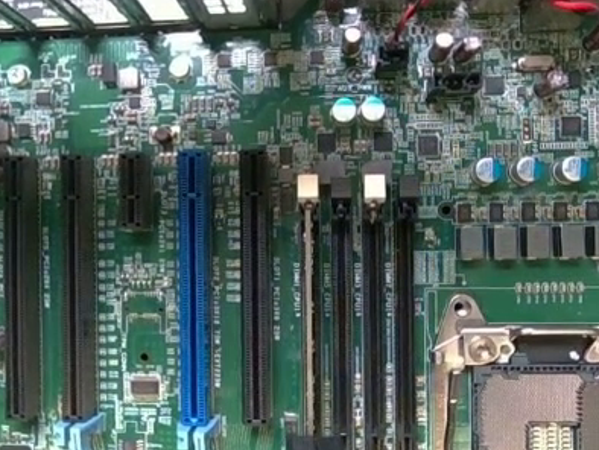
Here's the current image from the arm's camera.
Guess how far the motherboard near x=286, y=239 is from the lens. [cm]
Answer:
about 20.3 cm
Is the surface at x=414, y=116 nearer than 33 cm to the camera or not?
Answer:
yes
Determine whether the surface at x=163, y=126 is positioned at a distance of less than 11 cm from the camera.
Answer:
no
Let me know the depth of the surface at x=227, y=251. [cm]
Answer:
about 20.4 cm
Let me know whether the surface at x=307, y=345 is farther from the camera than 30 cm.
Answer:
no
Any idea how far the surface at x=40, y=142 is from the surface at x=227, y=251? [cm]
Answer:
about 7.7 cm
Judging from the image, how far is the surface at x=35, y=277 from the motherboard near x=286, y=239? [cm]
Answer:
about 8.9 cm
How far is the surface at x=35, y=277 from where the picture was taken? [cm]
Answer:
about 20.4 cm
